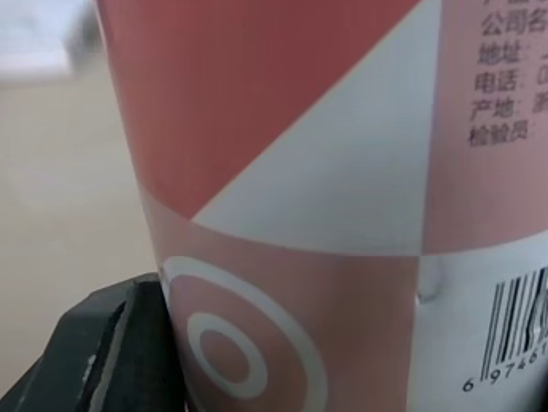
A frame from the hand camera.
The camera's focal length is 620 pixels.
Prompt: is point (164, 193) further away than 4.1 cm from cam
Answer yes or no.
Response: yes

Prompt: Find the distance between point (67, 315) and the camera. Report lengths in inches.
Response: Depth: 2.9 in.

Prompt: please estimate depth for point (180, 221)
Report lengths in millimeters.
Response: Roughly 66 mm from the viewpoint.

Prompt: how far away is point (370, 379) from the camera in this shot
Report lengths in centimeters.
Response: 6.5 cm, roughly.

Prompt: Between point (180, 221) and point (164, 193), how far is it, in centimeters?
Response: Approximately 0.3 cm.

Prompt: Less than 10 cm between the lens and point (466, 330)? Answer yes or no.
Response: yes

